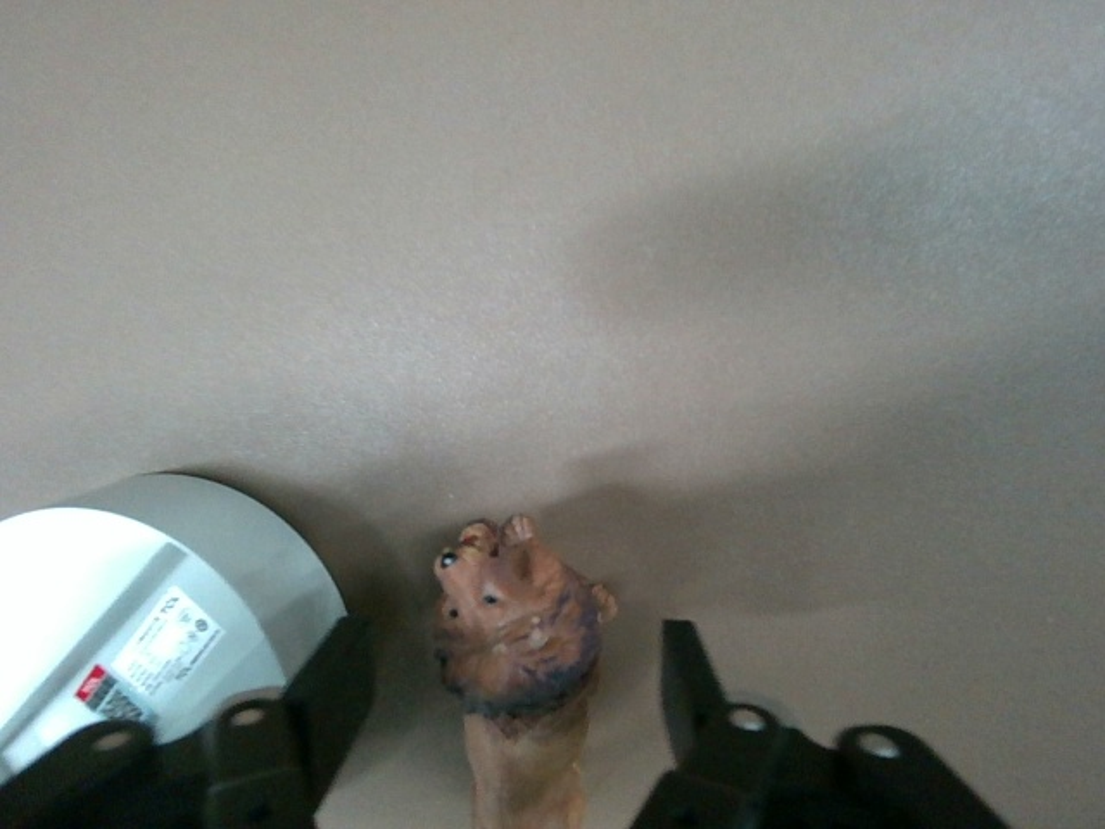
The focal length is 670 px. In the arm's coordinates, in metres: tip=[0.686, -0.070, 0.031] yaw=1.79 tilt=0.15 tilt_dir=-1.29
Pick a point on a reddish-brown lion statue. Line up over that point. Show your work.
Reddish-brown lion statue: pixel (518, 629)
Going straight down, the gripper lands at: (515, 674)
Gap right in the picture ≈ 0.009 m
Gap up in the picture ≈ 0.027 m
Picture right, in the arm's axes = (cos(yaw), sin(yaw)) = (cos(1.79), sin(1.79)) = (-0.217, 0.976)
Picture up, in the arm's axes = (-sin(yaw), cos(yaw)) = (-0.976, -0.217)
Move = gap right · picture right + gap up · picture up = 0.009 · (-0.217, 0.976) + 0.027 · (-0.976, -0.217) = (-0.028, 0.003) m
Goal = tip + move = (0.686, -0.070) + (-0.028, 0.003) = (0.658, -0.067) m
Length of the move = √((-0.028)² + 0.003²) = 0.028 m
Lined up before the move (within 0.02 m)? 0.028 ≥ 0.02, so no
